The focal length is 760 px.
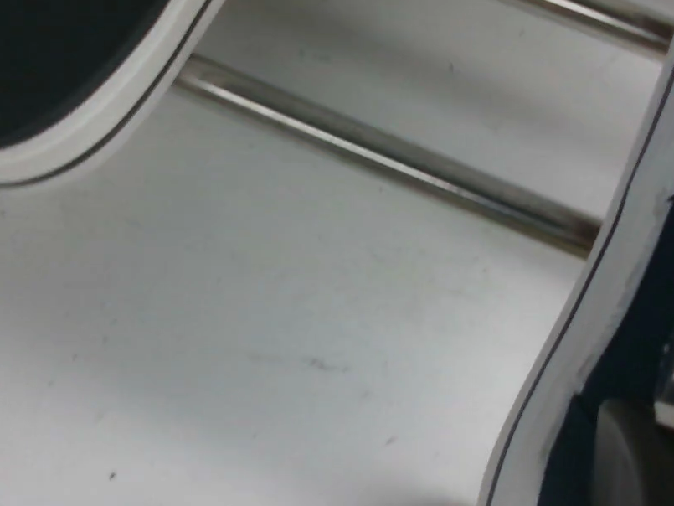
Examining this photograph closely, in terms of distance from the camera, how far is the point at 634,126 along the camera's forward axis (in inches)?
10.56

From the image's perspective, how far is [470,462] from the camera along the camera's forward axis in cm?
23.8

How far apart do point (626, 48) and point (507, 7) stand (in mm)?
45

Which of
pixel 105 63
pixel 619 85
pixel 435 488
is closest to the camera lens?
pixel 105 63

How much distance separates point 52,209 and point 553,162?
0.573ft

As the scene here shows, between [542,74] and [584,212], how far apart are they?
54 millimetres

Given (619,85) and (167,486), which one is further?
(619,85)

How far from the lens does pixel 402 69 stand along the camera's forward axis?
0.907 feet

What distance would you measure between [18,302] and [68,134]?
12.5 cm

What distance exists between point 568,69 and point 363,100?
7.5 cm

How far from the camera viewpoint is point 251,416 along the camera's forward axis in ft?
0.799

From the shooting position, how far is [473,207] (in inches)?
10.33

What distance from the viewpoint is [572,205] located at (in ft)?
0.854

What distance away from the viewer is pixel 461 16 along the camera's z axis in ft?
0.922

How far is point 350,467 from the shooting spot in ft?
0.782

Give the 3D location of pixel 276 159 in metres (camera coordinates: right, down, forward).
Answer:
(-0.021, -0.033, 0.268)

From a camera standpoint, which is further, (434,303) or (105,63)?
(434,303)

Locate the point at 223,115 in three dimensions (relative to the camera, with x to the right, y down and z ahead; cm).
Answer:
(-4.1, -4.9, 27.4)

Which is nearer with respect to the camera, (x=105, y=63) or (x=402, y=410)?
(x=105, y=63)

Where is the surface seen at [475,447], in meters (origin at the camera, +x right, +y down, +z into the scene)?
(0.044, 0.062, 0.239)

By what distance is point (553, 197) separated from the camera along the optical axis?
0.262 meters

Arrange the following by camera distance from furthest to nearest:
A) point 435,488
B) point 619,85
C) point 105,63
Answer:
point 619,85
point 435,488
point 105,63
